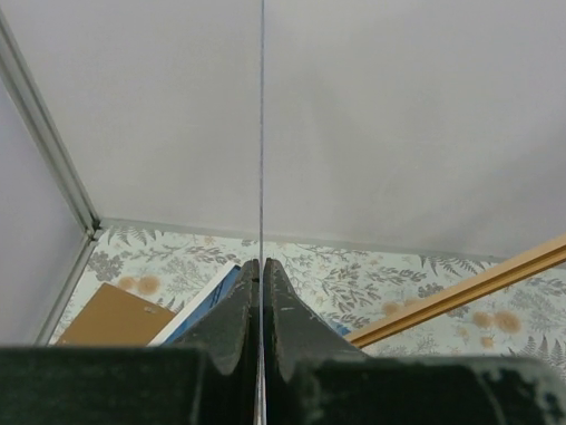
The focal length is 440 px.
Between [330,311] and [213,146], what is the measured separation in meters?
0.34

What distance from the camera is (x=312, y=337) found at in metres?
0.08

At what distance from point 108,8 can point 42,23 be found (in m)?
0.11

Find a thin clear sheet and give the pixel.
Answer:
(262, 114)

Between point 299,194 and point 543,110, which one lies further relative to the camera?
point 299,194

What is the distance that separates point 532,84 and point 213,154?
18.40 inches

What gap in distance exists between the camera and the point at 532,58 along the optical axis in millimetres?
545

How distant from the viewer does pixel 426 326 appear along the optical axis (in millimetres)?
719

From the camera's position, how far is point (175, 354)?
0.110 ft

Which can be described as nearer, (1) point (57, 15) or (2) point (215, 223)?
(1) point (57, 15)

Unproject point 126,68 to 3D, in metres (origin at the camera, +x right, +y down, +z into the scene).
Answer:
(-0.225, -0.207, 0.620)

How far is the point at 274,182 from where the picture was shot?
751 millimetres

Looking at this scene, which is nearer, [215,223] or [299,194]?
[299,194]

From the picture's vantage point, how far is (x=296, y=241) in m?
0.83

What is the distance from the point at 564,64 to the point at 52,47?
679 millimetres

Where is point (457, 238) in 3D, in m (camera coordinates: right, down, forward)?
(0.315, 0.046, 0.799)

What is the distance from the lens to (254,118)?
25.99 inches

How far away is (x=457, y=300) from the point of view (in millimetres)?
569
